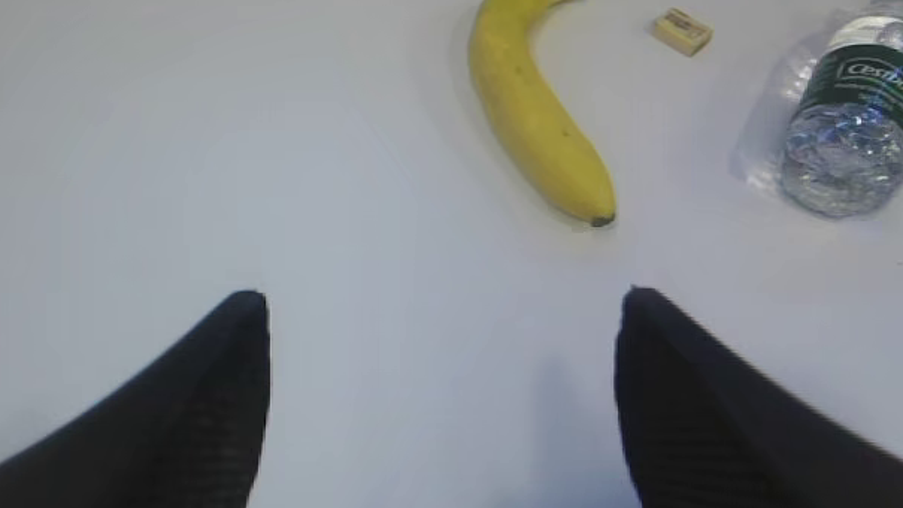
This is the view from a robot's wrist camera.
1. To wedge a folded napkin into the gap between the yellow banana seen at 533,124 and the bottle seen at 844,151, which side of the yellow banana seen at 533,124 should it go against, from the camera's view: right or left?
Right
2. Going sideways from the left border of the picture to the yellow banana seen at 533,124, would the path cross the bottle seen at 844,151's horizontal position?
No
